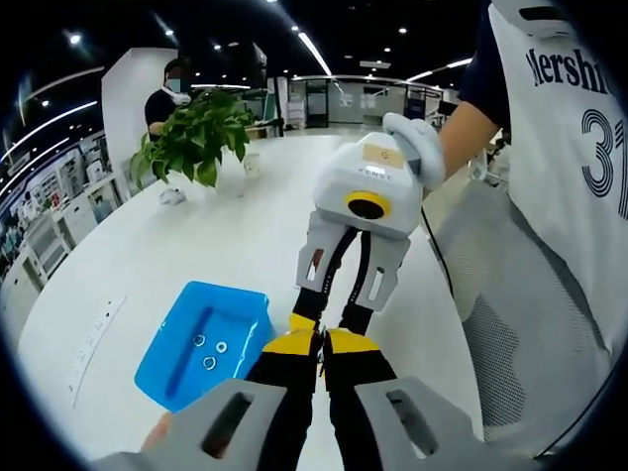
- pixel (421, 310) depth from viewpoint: 25.2 cm
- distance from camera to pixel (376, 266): 15.6 cm
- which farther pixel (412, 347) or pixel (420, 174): Pixel (412, 347)
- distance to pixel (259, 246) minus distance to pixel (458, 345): 19.8 cm
